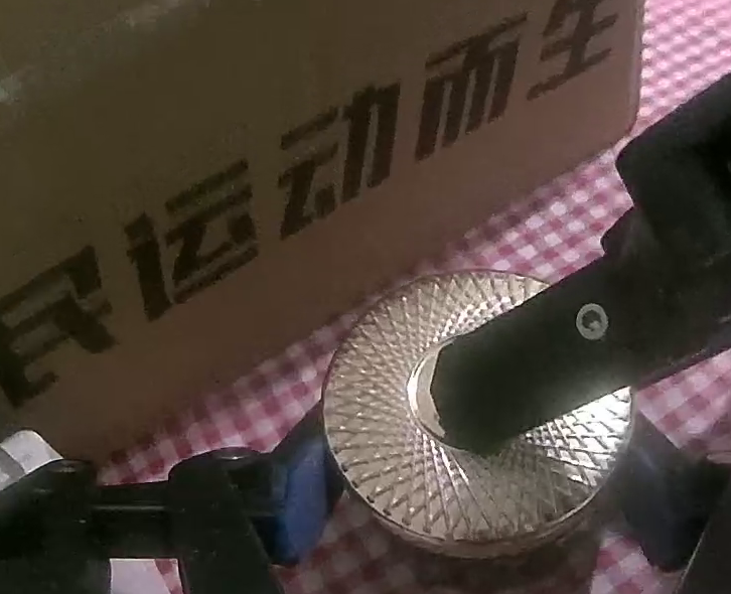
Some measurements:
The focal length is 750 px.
### Is there a cardboard box in view? Return a boolean.
True

### distance from camera to point (78,520)? Answer in mm.
89

### Where in the image do you see the gold knurled lid, and how far from the camera (in mm)?
(479,467), 123 mm

### I'm trying to figure out how much farther back point (484,211) is than point (26,422). Any idea? Answer in mm.
51

